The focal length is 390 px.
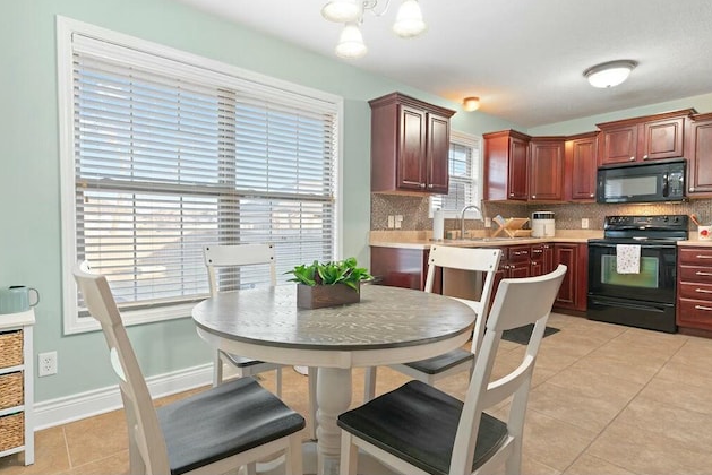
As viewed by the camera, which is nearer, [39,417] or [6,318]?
[6,318]

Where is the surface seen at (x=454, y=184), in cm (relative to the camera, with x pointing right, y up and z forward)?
(118, 63, 461)

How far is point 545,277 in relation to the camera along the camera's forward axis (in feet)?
3.16

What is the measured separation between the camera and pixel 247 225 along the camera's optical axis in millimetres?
2828

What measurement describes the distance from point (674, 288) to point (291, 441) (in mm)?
4266

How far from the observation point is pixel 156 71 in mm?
2370

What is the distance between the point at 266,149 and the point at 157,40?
0.95 meters

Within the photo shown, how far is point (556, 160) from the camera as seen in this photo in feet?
16.4

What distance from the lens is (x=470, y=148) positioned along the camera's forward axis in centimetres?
478

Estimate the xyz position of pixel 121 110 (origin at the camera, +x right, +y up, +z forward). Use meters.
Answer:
(-1.39, 0.75, 2.27)

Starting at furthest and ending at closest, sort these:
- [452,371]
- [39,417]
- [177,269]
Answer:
[177,269] > [39,417] > [452,371]

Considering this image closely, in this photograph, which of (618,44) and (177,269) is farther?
(618,44)

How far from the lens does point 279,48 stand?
9.61 ft

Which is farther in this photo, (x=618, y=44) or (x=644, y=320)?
(x=644, y=320)

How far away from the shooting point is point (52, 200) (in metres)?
2.04

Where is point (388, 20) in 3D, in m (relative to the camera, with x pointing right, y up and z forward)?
(0.23, 1.50, 2.66)

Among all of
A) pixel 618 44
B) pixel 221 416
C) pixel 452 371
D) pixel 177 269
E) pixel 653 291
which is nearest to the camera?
pixel 221 416

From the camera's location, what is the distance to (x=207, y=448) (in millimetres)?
1030

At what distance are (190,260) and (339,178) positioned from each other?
1391 mm

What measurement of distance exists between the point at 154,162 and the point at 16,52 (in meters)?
0.80

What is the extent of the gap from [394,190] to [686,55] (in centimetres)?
262

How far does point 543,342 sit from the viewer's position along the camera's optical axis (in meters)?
3.54

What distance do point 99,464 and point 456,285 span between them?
105 inches
